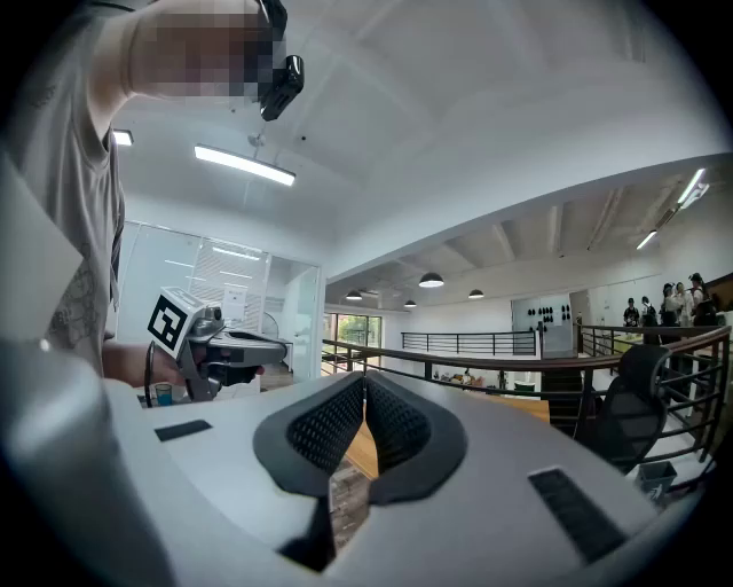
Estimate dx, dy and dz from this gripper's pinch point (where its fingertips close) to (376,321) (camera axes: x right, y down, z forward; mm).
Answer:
(375, 1373, 7499)

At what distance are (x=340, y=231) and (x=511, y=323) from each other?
653.2cm

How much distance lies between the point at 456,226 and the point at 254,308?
2.845 meters

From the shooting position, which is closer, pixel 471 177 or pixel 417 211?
pixel 471 177

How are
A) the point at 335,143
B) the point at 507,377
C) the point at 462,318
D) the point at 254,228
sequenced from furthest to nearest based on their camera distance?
the point at 462,318
the point at 507,377
the point at 254,228
the point at 335,143

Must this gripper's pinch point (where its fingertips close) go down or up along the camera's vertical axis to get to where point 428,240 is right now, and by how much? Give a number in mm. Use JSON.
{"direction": "up", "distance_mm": 562}

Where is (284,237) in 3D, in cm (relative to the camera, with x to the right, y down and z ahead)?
(-148.4, -92.0, 284.5)

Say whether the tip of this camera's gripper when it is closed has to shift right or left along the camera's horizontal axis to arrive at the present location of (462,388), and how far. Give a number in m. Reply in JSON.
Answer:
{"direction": "right", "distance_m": 0.797}

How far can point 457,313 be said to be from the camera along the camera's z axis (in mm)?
6566

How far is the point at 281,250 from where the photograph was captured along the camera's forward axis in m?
2.784

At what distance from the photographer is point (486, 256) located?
5125 millimetres

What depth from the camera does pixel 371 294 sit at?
633.5 cm

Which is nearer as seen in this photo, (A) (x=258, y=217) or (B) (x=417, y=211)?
(B) (x=417, y=211)

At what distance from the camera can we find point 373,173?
253.7cm

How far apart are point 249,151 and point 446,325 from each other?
25.657 feet

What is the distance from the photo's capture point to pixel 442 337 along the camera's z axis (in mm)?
6659

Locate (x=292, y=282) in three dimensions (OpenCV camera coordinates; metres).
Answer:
(-1.542, -0.142, 3.379)

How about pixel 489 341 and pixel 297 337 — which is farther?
pixel 489 341

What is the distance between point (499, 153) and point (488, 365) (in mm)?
1814

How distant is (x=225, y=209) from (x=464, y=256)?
634.0 cm

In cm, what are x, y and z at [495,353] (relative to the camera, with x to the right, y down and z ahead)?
(463.7, 233.7, 526.7)

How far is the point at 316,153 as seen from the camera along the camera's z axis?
2.120 m

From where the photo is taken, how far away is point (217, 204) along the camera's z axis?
2.163 m

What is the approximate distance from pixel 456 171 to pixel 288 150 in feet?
7.577

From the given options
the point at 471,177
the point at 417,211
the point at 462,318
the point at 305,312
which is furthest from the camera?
the point at 462,318

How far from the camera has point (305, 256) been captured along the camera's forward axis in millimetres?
3028

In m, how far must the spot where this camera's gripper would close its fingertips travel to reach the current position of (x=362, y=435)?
0.823
